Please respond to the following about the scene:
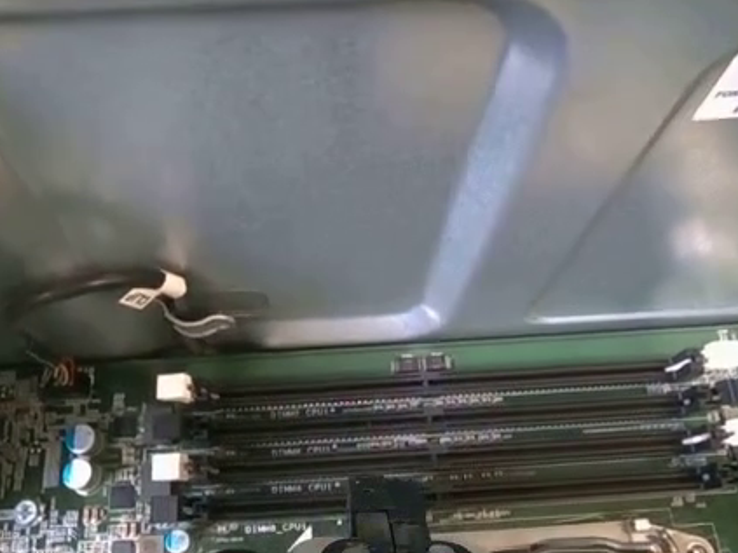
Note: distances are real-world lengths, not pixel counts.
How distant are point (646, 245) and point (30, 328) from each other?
0.14m

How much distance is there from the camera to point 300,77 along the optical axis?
9.8 cm

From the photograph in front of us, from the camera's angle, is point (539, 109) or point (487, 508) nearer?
point (539, 109)

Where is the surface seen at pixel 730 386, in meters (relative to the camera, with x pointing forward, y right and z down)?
(0.182, 0.093, 0.028)

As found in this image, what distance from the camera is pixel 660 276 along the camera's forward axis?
0.17 m

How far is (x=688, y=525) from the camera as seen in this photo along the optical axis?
0.19 metres

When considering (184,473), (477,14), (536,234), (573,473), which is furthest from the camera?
(573,473)

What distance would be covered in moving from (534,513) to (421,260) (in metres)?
0.08

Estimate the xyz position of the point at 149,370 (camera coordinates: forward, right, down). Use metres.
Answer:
(0.195, -0.063, 0.027)

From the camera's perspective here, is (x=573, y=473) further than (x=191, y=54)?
Yes

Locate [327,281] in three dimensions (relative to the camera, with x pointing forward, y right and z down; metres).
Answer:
(0.168, -0.010, 0.001)

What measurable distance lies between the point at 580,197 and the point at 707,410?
91mm

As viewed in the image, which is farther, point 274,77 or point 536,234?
point 536,234

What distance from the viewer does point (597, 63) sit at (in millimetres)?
96

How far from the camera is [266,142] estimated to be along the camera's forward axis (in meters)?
0.11

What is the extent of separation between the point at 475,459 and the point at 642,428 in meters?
0.05

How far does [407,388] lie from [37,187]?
0.375 ft

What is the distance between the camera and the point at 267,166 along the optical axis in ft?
0.39

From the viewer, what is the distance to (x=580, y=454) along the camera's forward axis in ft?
0.62

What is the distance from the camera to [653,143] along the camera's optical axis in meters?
0.12

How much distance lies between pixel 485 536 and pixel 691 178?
104 millimetres

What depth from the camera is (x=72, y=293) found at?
14.1cm

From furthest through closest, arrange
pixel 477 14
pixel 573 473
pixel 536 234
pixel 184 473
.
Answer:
1. pixel 573 473
2. pixel 184 473
3. pixel 536 234
4. pixel 477 14
